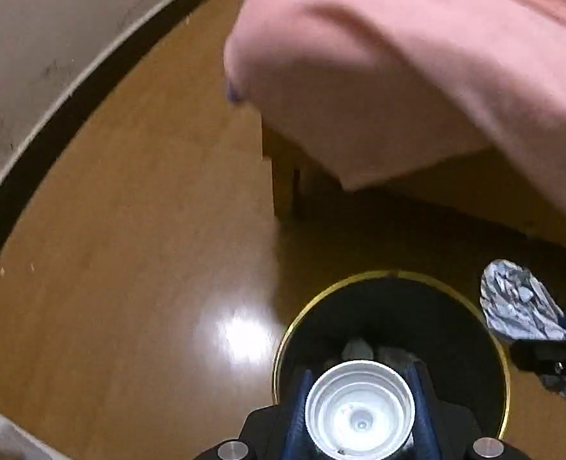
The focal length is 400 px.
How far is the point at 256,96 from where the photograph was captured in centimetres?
38.8

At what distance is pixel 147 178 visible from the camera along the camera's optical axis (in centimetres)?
80.7

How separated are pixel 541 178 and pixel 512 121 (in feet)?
0.277

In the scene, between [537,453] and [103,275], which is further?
[103,275]

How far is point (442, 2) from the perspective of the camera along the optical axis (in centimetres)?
40.2

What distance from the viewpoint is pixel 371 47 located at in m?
0.324

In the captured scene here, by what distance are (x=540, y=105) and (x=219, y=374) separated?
1.865 feet

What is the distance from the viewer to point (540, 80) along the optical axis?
0.309 meters

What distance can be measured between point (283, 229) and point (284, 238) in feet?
0.066

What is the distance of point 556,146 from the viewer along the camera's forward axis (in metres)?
0.328

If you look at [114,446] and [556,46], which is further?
[114,446]

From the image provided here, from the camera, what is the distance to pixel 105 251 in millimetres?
712

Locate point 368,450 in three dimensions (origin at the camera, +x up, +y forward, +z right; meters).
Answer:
(-0.063, 0.099, 0.023)

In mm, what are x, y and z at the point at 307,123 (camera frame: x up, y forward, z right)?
(113, 408, 23)

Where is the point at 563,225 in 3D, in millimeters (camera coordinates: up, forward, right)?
(18, 493, 423)

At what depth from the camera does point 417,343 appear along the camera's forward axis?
19.42 inches

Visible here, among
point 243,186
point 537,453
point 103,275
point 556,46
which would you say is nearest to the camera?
point 556,46

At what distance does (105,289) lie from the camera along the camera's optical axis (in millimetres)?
670

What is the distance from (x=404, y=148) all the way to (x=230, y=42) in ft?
0.709

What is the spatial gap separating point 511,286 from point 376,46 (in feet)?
0.785

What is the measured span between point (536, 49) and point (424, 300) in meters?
0.327

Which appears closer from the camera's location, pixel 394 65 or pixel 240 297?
pixel 394 65

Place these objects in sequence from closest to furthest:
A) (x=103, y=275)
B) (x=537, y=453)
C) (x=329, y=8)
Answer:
(x=329, y=8)
(x=537, y=453)
(x=103, y=275)
